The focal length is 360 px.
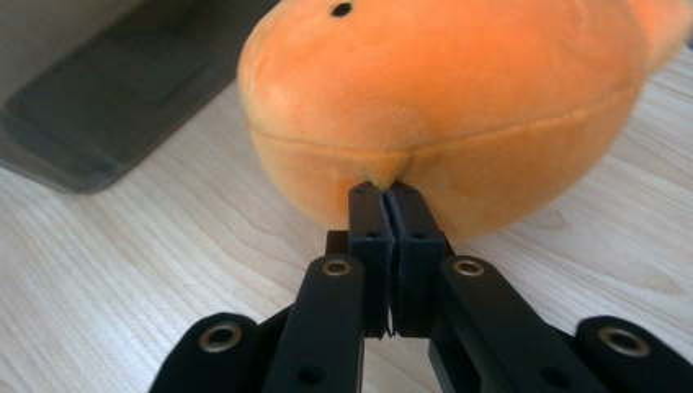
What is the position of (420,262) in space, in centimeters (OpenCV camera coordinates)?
(1.6, 1.5, 7.8)

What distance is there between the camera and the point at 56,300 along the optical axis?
0.175 metres

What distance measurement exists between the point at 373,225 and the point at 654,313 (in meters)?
0.146

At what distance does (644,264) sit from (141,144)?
27.2cm

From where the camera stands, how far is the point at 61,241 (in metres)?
0.190

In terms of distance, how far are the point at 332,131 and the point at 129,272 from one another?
133 mm

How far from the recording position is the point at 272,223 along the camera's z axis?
184 millimetres

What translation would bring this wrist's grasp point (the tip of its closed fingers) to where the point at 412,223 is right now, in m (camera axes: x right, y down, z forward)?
(0.007, 0.000, -0.028)

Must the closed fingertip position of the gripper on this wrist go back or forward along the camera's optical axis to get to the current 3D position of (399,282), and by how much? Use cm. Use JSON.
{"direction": "back", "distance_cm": 3.3}

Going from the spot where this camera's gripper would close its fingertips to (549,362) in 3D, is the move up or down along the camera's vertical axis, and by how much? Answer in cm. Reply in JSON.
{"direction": "down", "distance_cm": 1.7}

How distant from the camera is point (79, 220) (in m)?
0.195

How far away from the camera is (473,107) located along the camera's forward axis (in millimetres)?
133

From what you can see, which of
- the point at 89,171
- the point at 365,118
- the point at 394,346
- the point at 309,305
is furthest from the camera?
the point at 89,171

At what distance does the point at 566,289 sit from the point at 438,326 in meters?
0.113

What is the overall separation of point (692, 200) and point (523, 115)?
0.111 metres

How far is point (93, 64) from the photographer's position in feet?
0.828

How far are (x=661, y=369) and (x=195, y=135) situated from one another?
0.222 meters

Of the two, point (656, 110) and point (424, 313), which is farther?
point (656, 110)

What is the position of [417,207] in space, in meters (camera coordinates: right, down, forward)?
(0.019, 0.003, 0.093)

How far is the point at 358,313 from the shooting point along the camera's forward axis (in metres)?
0.060

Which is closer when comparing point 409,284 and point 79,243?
point 409,284

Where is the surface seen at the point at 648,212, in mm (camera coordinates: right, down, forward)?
(145, 8, 169)

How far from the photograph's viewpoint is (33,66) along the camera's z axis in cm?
25.7

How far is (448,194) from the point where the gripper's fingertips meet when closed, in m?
0.037

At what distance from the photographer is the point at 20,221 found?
198 millimetres

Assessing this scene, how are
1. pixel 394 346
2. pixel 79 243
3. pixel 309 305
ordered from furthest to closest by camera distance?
pixel 79 243 → pixel 394 346 → pixel 309 305

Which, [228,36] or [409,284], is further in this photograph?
[228,36]
